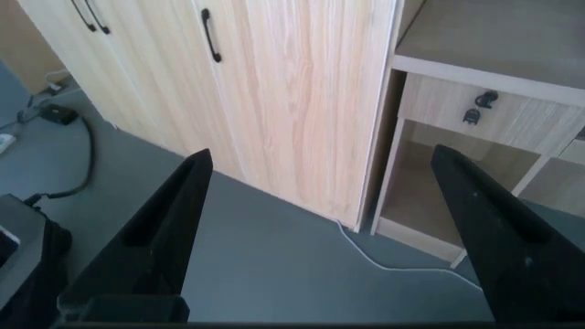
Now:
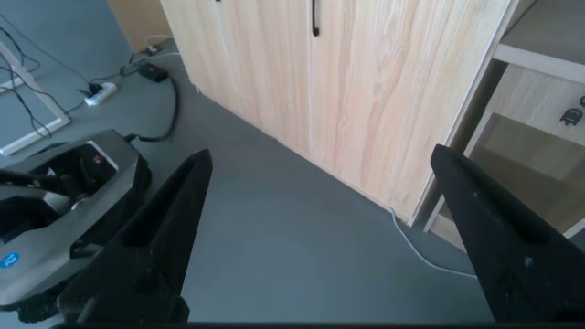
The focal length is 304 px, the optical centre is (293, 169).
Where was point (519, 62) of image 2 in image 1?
[416, 70]
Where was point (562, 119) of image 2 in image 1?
[464, 119]
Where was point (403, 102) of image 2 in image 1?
[320, 119]
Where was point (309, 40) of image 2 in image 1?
[213, 67]
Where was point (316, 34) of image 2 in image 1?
[218, 60]
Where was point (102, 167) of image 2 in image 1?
[2, 243]
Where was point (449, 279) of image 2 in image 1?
[401, 278]
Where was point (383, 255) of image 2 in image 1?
[336, 268]
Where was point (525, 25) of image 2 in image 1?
[415, 31]
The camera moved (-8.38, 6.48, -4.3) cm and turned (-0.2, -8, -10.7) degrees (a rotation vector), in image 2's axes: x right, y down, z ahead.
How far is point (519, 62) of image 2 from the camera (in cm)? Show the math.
Same point in image 1: (416, 70)
Lens distortion: small
With the camera's turn undone = (416, 70) rotated by (0.2, 8, 10.7) degrees = (487, 92)
Shift in x = 487 - 519 = -32 px
Pixels from centre = 487 - 293 = 194 px
Depth = (focal length * move right - pixels from centre * move ahead) / shift = (304 * (-8.38) - 194 * (-4.3)) / (-32) = (-2547.52 - (-834.2)) / (-32) = -1713.32 / (-32) = 53.5 cm
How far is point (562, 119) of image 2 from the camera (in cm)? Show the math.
Same point in image 1: (464, 119)
Lens distortion: small
With the camera's turn undone = (464, 119) rotated by (0.2, 8, 10.7) degrees = (532, 153)
Shift in y = 153 - 119 = 34 px
Pixels from centre = 153 - 169 = -16 px
Depth = (focal length * move down - pixels from centre * move ahead) / shift = (304 * 6.48 - (-16) * (-4.3)) / 34 = (1969.92 - 68.8) / 34 = 1901.12 / 34 = 55.9 cm
